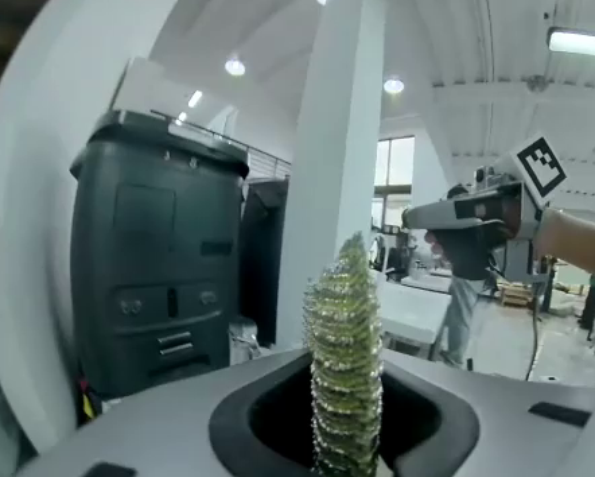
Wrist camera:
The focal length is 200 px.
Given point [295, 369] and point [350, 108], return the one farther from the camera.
point [350, 108]
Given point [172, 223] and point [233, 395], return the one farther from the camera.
point [172, 223]
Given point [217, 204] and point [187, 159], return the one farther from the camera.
point [217, 204]
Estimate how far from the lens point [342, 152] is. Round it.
23 inches
